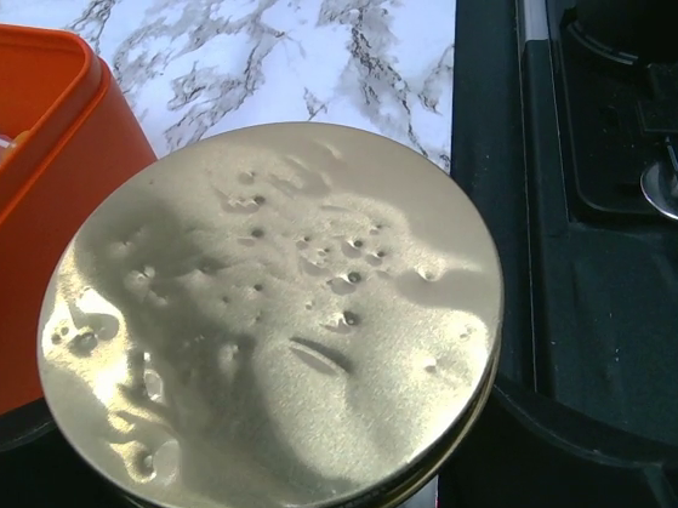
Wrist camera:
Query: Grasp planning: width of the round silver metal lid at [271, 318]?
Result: 8 cm.
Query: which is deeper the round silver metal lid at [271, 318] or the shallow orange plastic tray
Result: The shallow orange plastic tray.
